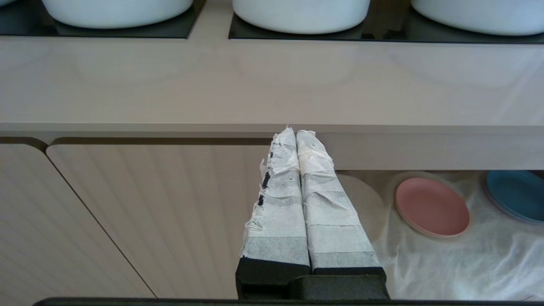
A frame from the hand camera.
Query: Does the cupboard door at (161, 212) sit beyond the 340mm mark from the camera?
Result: yes
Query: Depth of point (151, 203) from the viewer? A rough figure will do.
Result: 477mm
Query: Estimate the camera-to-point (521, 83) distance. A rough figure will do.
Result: 478mm
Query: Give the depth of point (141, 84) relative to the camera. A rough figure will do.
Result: 430mm
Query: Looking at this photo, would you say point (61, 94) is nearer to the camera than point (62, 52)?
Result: yes
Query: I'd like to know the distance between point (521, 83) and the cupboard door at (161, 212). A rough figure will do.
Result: 660mm
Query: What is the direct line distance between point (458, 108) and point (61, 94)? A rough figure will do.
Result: 583mm
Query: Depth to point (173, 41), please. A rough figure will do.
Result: 548mm
